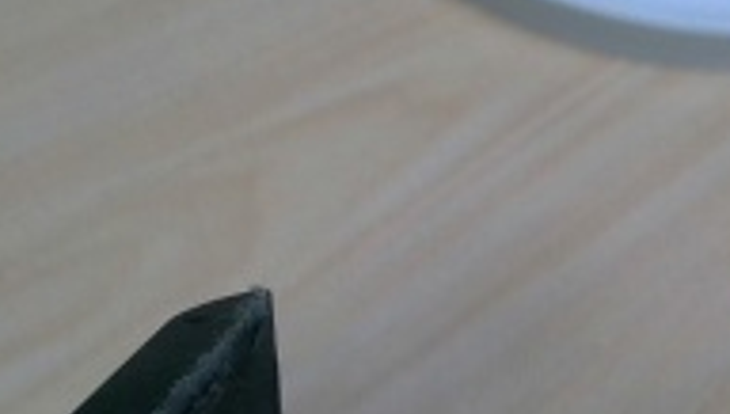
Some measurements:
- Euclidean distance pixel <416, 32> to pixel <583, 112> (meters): 0.053
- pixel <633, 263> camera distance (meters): 0.179
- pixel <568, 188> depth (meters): 0.195
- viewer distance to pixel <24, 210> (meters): 0.202
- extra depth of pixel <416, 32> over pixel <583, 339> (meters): 0.067
